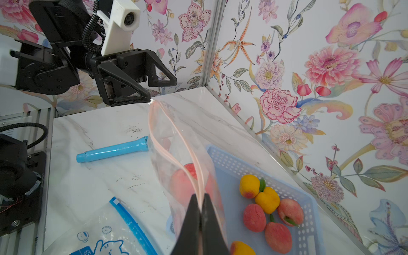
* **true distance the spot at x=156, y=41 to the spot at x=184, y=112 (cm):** 33
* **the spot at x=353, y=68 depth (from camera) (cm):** 37
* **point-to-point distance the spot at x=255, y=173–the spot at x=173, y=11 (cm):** 68
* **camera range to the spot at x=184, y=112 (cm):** 68
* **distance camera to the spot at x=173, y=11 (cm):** 61
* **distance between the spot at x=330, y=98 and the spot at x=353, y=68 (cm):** 9
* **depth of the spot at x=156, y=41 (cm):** 64
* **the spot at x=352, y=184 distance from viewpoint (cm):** 44
